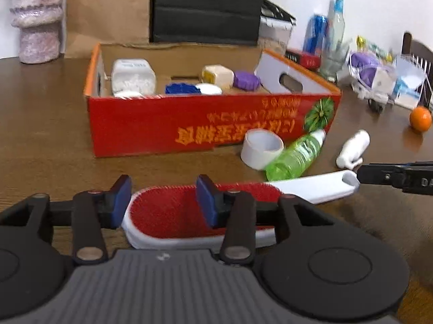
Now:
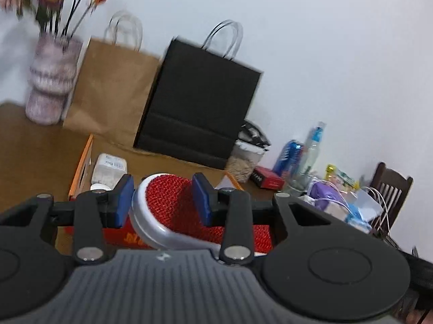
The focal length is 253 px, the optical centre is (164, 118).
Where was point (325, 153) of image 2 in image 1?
[350, 24]
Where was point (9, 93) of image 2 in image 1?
[0, 53]
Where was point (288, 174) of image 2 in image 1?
[322, 49]
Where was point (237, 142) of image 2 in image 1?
[262, 19]
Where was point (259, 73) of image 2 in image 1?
out of view
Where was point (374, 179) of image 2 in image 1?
[403, 51]
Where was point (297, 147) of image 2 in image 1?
[323, 20]
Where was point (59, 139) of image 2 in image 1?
[64, 69]
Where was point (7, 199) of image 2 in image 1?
[14, 144]
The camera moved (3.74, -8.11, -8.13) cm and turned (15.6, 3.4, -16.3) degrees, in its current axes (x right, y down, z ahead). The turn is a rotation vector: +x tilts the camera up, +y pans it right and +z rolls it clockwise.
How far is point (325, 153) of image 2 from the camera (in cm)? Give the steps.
Same point in image 1: (350, 24)
Lens distortion: too large to triangulate
Depth ≈ 83.4 cm
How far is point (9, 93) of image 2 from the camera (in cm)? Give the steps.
Same point in image 1: (0, 53)
Lens distortion: too large to triangulate
Depth ≈ 70.4 cm
